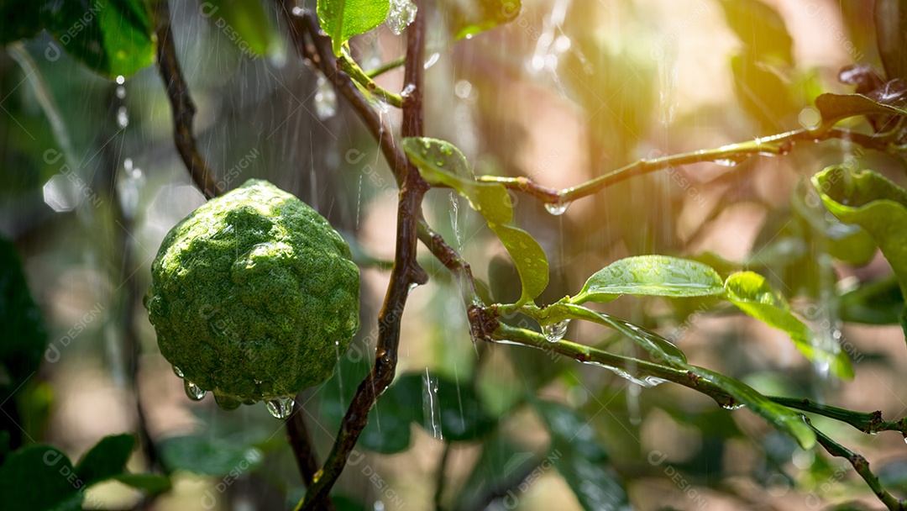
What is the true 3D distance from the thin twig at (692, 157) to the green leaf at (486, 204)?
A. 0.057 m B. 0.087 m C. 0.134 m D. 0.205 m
B.
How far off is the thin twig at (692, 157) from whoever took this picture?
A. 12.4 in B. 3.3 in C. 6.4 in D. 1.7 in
A.
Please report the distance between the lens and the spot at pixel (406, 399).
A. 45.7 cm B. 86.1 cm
A.
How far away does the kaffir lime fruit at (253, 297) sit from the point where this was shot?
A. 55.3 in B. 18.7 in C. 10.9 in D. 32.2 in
C.
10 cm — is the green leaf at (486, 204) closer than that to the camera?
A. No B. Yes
A.
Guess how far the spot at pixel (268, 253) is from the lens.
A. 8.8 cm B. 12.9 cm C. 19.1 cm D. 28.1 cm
D.
